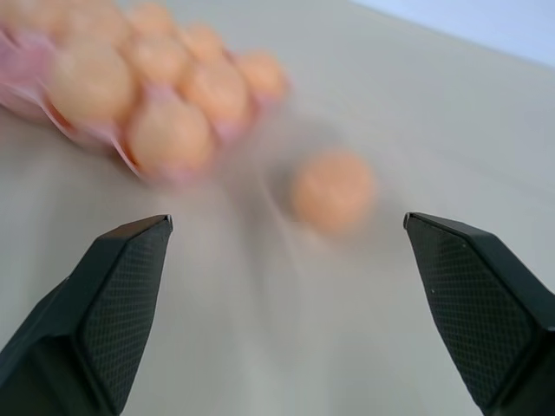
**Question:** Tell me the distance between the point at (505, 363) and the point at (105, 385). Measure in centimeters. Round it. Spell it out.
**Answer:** Seven centimetres.

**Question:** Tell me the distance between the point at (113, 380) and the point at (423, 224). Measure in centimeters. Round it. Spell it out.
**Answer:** Eight centimetres.

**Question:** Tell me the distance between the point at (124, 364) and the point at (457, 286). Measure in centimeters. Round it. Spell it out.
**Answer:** Seven centimetres.

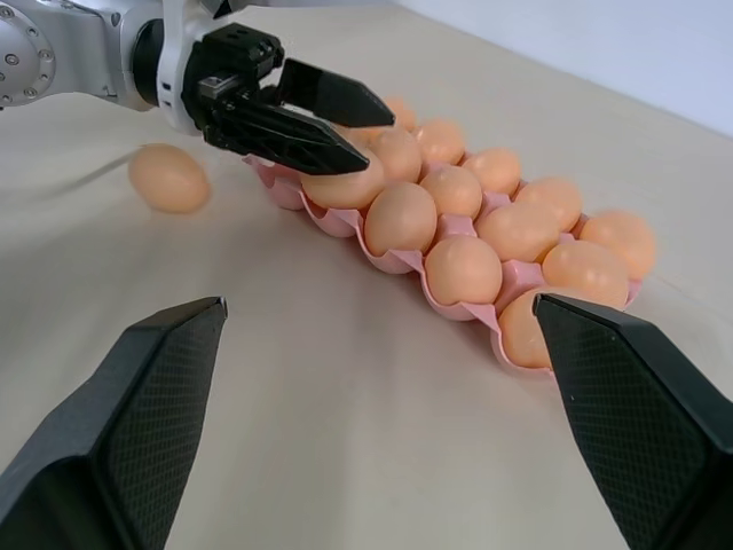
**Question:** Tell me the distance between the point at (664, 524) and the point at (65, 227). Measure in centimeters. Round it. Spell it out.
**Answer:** Thirty-four centimetres.

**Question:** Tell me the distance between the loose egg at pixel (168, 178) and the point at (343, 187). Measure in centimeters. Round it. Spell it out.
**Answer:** Eleven centimetres.

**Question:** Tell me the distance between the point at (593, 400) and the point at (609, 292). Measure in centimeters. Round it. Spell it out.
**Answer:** Sixteen centimetres.

